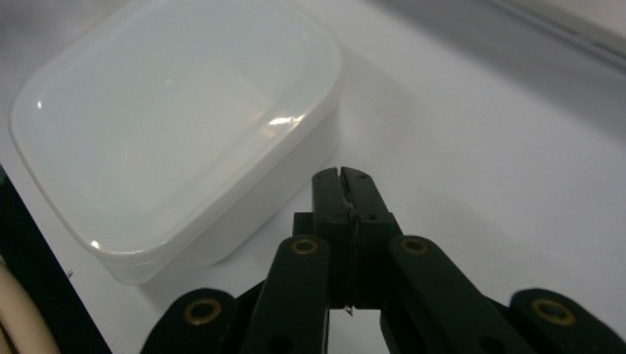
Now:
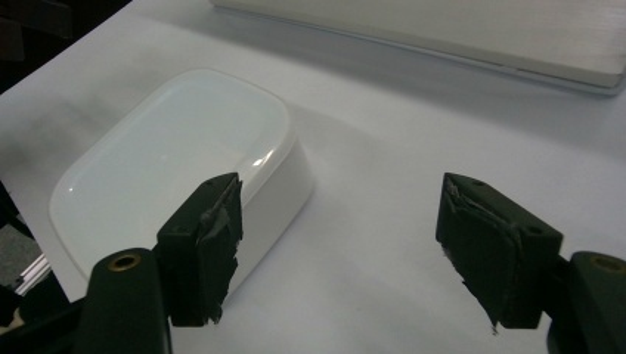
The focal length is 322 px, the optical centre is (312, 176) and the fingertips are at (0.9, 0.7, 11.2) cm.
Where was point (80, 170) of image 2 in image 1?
[52, 78]
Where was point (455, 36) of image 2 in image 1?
out of view
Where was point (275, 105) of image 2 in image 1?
[326, 47]
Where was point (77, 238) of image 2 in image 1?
[50, 170]
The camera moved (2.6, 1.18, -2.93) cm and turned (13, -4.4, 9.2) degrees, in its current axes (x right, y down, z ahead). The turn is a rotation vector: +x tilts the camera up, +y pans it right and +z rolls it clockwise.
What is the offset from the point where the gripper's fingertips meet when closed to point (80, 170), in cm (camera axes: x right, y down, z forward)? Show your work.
Same point in image 1: (52, 78)
Lens distortion: small
Corrected for the turn = (52, 78) rotated by (-13, 4.4, -9.2) degrees = (91, 194)
Disparity in y = 194 - 170 = 24 px
Pixels from centre = 194 - 176 = 18 px
Depth = (focal length · move down - pixels from centre · move ahead) / disparity = (322 · 1.18 - 18 · (-2.93)) / 24 = (379.96 - (-52.74)) / 24 = 432.7 / 24 = 18.0 cm
Right of the camera = (x - centre x) · depth / focal length = (80 - 312) · 18.0 / 322 = -13.0 cm
Down from the camera = (y - centre y) · depth / focal length = (170 - 176) · 18.0 / 322 = -0.3 cm
Offset = (right, down, depth) - fingertips = (-13.0, -0.3, 18.0) - (0.9, 0.7, 11.2) = (-13.9, -1.0, 6.8) cm
Between the fingers? no
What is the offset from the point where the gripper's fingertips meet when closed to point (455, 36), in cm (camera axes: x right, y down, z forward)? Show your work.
Same point in image 1: out of view, so can't triangulate
Depth ≈ 23.2 cm
Right of the camera = (x - centre x) · depth / focal length = (455 - 312) · 23.2 / 322 = 10.3 cm
Down from the camera = (y - centre y) · depth / focal length = (36 - 176) · 23.2 / 322 = -10.1 cm
Offset = (right, down, depth) - fingertips = (10.3, -10.1, 23.2) - (0.9, 0.7, 11.2) = (9.4, -10.8, 12.0) cm
Between the fingers? no
